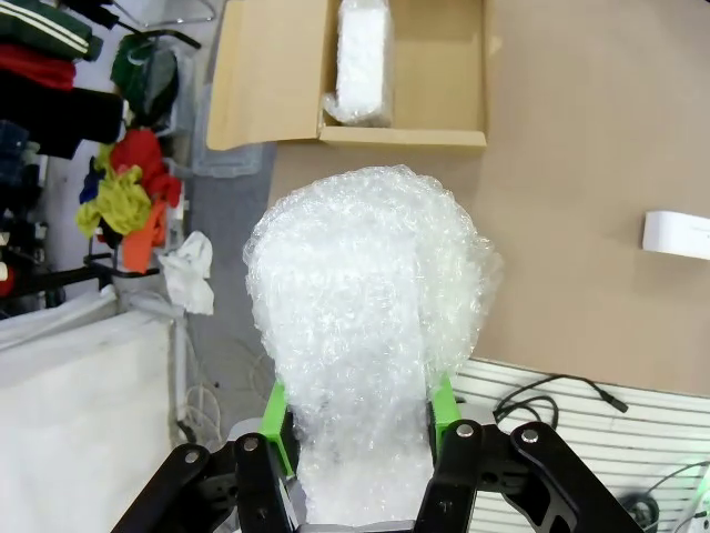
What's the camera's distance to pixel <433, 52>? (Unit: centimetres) 45.7 cm
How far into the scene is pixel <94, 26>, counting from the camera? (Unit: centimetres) 149.3 cm
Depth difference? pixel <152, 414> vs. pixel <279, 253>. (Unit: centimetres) 140.8 cm
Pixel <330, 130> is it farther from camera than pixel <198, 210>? no
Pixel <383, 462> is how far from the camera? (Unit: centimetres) 13.2 cm
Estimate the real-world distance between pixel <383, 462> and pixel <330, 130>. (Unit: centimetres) 36.1 cm
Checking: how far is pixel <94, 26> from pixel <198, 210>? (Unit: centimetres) 126.4 cm
